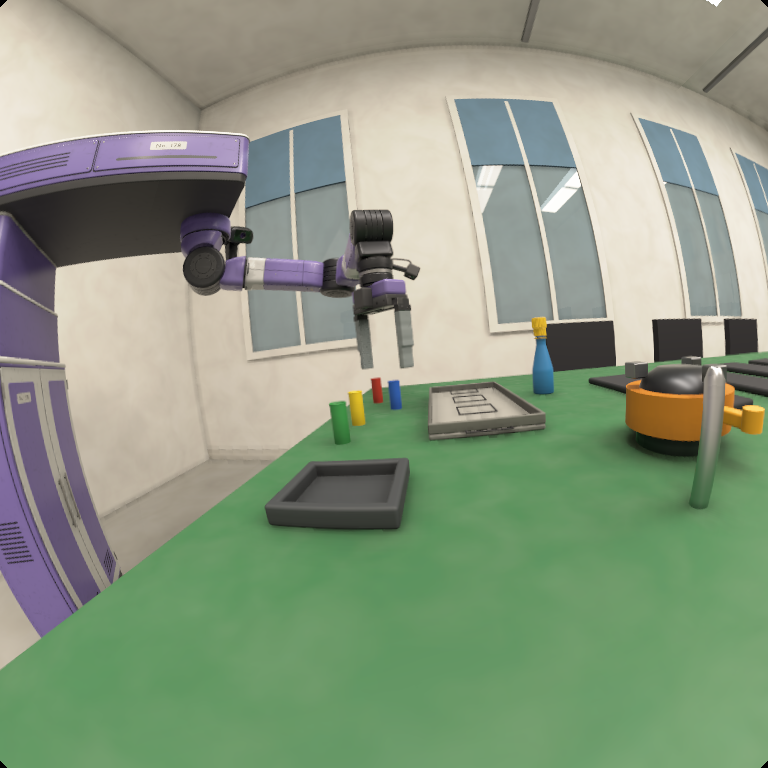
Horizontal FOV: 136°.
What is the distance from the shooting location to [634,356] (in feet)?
7.093

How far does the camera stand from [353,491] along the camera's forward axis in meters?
0.257

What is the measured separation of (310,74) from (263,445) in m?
3.800

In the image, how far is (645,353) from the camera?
7.020ft

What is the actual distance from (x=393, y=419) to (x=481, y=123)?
288.3cm

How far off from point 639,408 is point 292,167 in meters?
3.052

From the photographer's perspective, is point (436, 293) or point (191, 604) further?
point (436, 293)

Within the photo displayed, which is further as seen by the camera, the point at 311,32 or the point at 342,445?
the point at 311,32

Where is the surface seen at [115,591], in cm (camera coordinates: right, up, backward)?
(-16.0, -12.4, -11.7)

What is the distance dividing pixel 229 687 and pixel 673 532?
9.34 inches

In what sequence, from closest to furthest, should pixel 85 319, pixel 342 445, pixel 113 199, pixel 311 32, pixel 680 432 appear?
1. pixel 680 432
2. pixel 342 445
3. pixel 113 199
4. pixel 85 319
5. pixel 311 32

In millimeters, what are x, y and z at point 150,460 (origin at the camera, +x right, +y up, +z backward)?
(-1855, -608, -2065)

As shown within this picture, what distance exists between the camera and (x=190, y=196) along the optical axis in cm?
58.6

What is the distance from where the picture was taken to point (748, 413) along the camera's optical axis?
133 millimetres

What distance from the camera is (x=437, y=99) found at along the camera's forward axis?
2106 mm

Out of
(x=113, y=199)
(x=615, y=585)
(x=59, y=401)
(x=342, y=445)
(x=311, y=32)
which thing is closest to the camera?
(x=615, y=585)

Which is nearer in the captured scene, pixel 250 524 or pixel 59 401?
pixel 250 524

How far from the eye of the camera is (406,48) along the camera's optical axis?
203.4 cm

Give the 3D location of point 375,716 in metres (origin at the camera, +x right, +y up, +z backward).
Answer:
(-0.003, -0.112, -0.068)

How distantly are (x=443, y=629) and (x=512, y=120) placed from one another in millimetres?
3265

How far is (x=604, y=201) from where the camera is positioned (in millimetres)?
2026

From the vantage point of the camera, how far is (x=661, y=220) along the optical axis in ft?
6.355

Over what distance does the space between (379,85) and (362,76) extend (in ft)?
0.802
